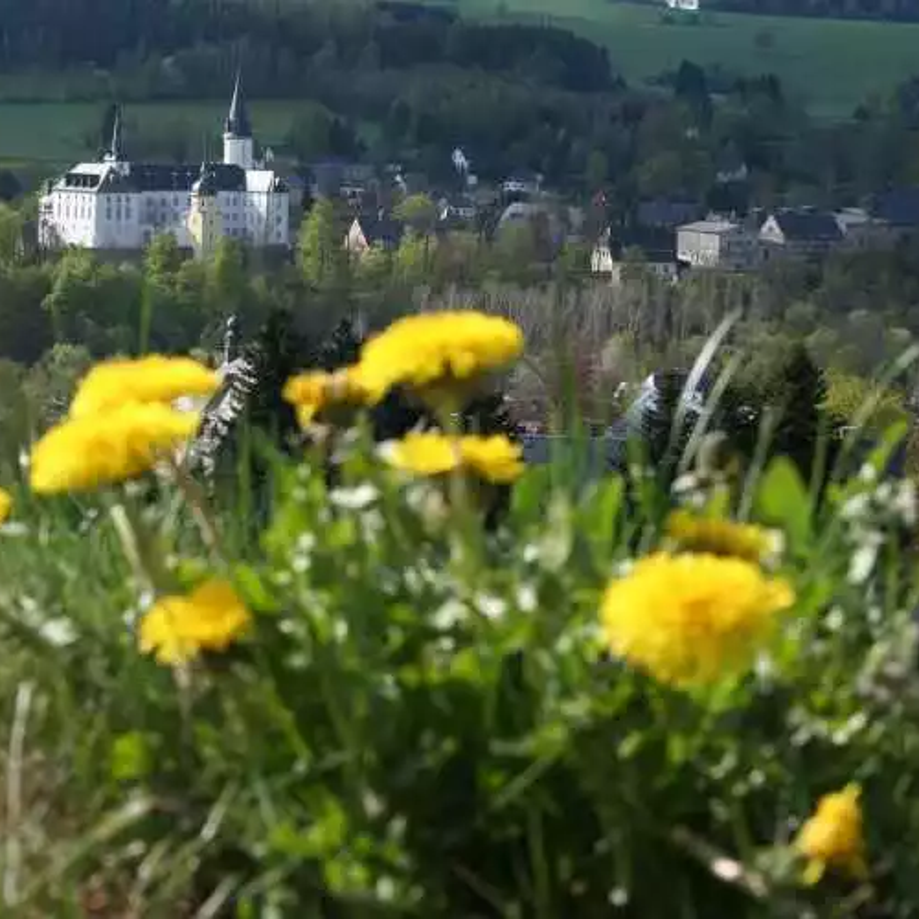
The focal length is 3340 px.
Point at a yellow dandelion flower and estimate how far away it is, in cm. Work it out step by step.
Position in the image: (692, 616)
Edges: (603, 625), (793, 601)
Apparent size = √((793 − 603)² + (625 − 601)²) = 192 px
Physical size ≈ 4.3 cm
Depth = focal length × physical size ÷ apparent size = 3340 × 4.3 ÷ 192 = 74.8 cm
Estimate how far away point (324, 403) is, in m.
0.814
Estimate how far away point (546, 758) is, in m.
0.762
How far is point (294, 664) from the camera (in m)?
0.772
